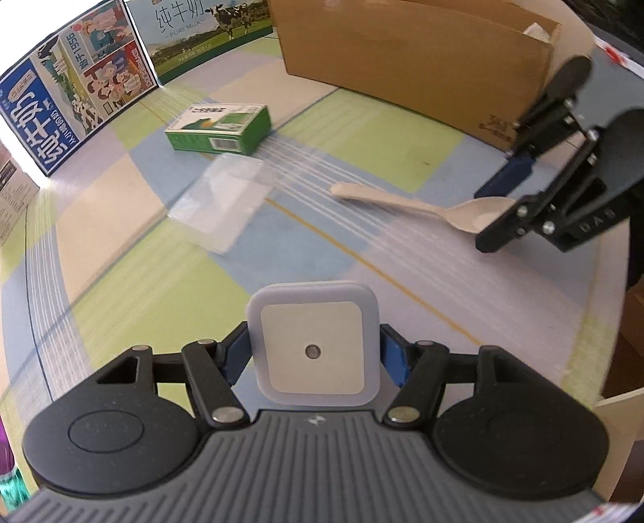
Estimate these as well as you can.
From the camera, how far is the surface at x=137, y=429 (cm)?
I'd estimate 5.2 centimeters.
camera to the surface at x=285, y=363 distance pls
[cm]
12.4 centimeters, roughly.
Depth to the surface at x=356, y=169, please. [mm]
265 millimeters from the camera.
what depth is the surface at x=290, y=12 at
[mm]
The depth is 281 millimeters.
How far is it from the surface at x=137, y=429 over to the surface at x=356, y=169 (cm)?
Roughly 25.5 centimeters in a straight line.
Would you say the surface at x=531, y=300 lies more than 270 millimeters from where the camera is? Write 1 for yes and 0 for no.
0
